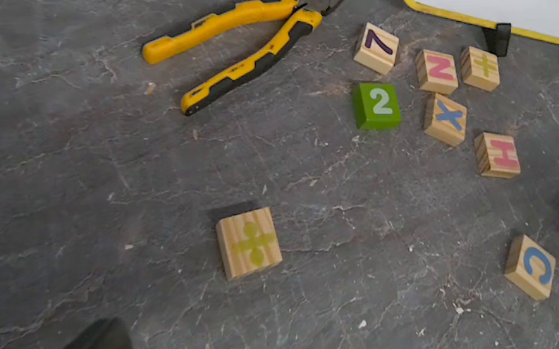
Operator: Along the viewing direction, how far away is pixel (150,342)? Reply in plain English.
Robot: The distance between the lens and pixel (150,342) is 266 mm.
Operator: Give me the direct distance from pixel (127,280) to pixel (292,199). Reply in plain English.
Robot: The Euclidean distance from pixel (127,280) to pixel (292,199) measures 100 mm.
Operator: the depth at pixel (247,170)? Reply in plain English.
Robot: From where the picture was taken, pixel (247,170) is about 307 mm away.
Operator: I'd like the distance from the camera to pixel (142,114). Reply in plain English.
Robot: From the viewpoint of this photo, pixel (142,114) is 301 mm away.
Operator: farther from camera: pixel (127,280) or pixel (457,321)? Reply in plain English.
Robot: When pixel (127,280) and pixel (457,321) are compared by camera distance, the farther is pixel (457,321).
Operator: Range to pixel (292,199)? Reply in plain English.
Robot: The camera is separated from pixel (292,199) by 310 mm.
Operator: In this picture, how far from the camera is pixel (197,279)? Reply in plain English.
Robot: The estimated depth of pixel (197,279) from the camera is 281 mm.
